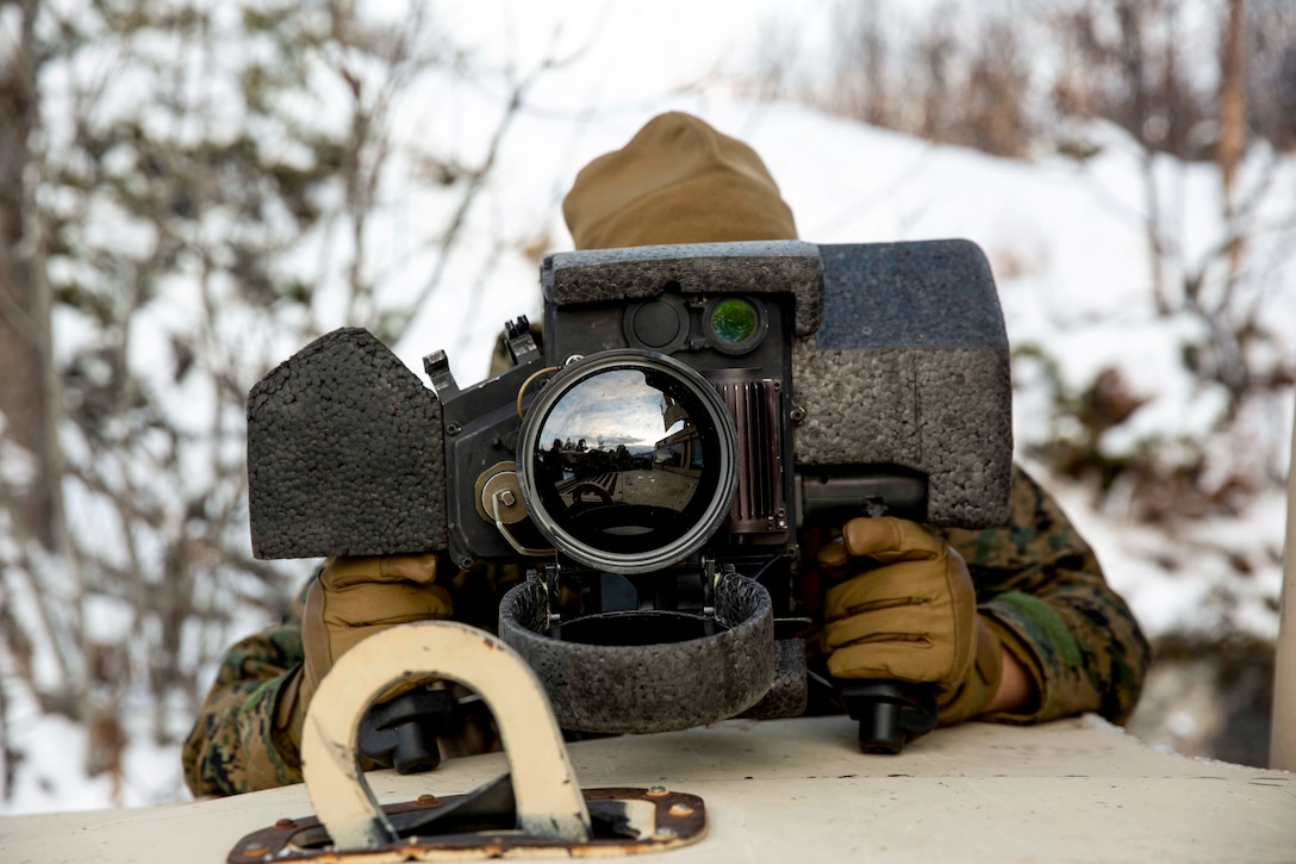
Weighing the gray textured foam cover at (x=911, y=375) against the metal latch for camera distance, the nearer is the metal latch.
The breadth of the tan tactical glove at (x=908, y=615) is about 0.4 ft.
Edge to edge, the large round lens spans 0.4 ft.
